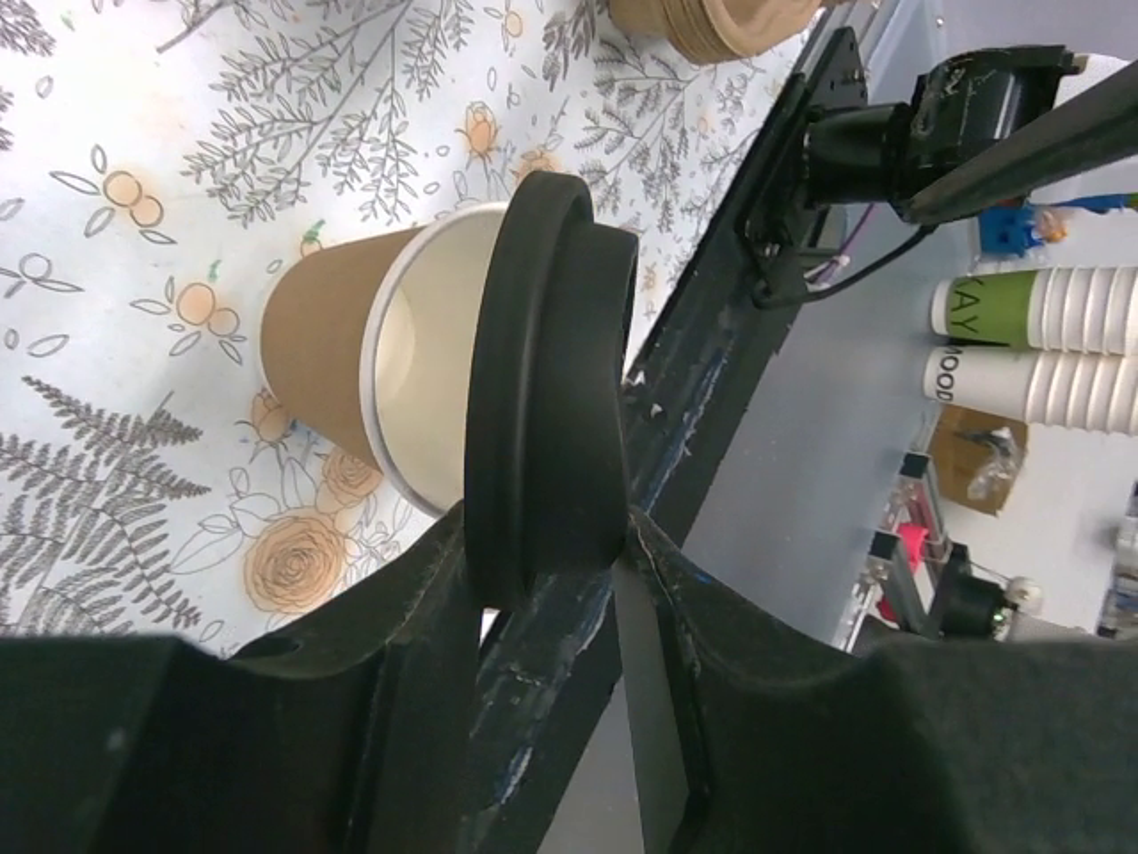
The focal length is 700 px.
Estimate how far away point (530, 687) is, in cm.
37.4
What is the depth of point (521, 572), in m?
0.11
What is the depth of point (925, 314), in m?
0.77
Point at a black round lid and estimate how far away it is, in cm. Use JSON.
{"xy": [546, 472], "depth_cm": 11.2}
